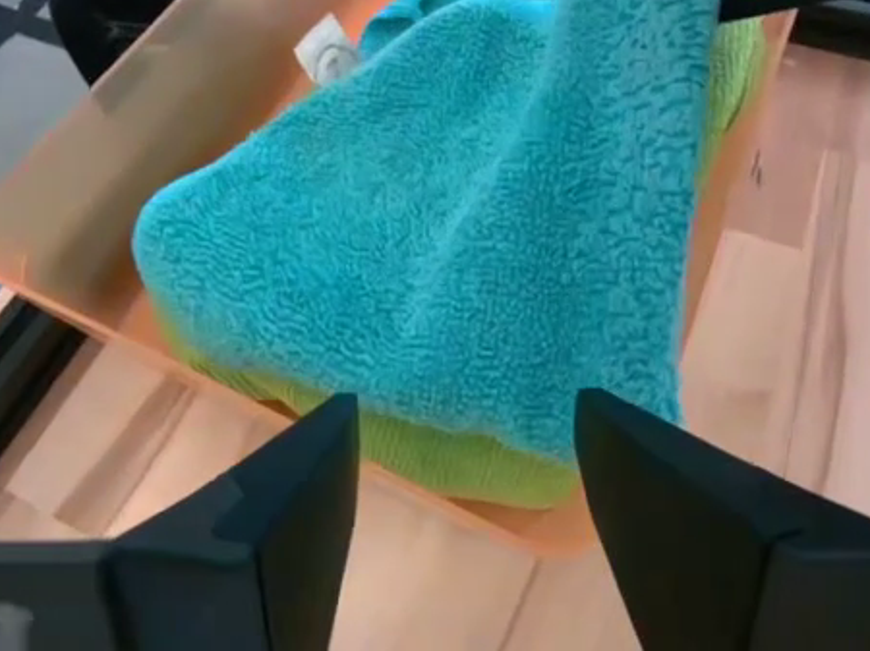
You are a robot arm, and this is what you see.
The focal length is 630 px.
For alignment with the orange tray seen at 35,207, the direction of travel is left.
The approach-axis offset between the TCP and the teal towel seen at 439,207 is 0.060 m.
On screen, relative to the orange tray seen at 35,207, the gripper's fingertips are lower.
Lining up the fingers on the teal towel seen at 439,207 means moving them 0.002 m to the left and 0.026 m up.
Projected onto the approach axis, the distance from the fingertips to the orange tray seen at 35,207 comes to 0.080 m.
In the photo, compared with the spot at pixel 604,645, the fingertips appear higher.
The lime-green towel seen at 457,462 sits 0.043 m from the gripper's fingertips.
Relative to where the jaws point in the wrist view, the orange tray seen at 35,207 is 0.022 m up.
